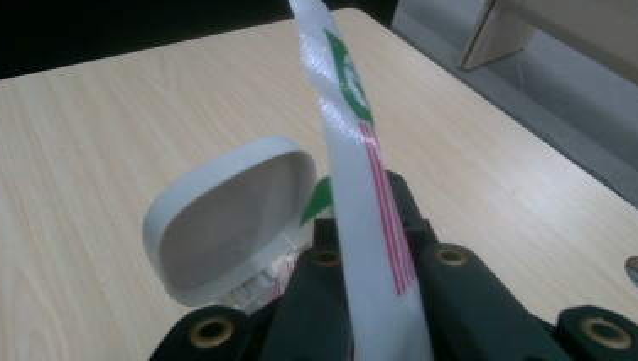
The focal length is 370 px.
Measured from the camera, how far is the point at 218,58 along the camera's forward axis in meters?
0.465

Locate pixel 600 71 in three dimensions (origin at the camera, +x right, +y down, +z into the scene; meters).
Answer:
(1.673, -0.648, 2.092)

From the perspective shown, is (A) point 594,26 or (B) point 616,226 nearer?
(B) point 616,226

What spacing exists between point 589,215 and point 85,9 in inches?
29.59

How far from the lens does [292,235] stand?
0.623ft

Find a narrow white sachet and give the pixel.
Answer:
(355, 139)

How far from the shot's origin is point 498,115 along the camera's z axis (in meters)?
0.478

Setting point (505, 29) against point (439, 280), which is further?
point (505, 29)

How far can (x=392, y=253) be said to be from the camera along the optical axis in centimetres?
7.0

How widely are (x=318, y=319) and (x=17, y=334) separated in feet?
0.927

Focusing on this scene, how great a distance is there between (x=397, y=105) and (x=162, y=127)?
273 millimetres

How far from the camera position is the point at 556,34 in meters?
1.481

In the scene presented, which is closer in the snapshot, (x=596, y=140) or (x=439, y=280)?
(x=439, y=280)

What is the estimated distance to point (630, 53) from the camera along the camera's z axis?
131.9 cm

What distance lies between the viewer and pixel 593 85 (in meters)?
1.987

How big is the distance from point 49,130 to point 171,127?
0.109 meters

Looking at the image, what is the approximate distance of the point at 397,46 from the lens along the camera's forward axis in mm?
553

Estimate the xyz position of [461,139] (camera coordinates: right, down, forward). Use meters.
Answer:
(0.172, -0.050, 0.435)
